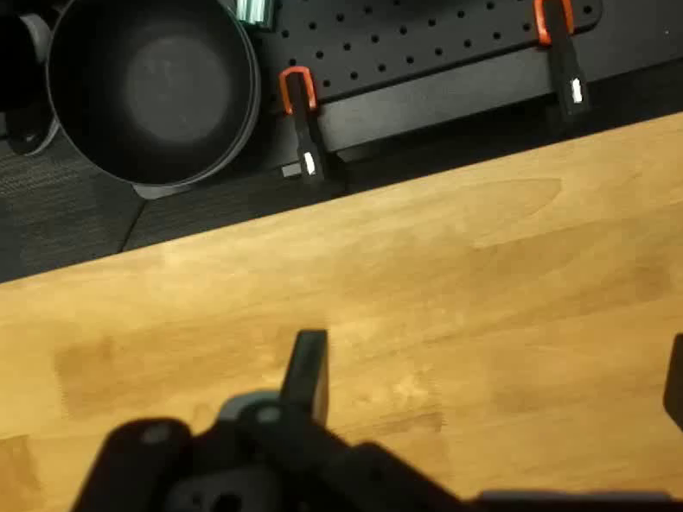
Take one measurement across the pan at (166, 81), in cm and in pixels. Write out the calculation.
True size ~ 17.7 cm
Opposite edges: (80, 152), (226, 6)
Size in the image = sqrt((226 - 80)**2 + (152 - 6)**2) = 206 px
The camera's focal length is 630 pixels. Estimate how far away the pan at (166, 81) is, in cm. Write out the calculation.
Distance from the camera = focal length * true size / size in the image = 630 * 17.7 / 206 = 54.1 cm
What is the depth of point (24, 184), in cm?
145.1
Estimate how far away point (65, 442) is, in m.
0.629
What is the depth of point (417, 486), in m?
0.089
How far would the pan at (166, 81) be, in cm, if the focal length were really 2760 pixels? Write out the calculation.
Distance from the camera = focal length * true size / size in the image = 2760 * 17.7 / 206 = 237.1 cm
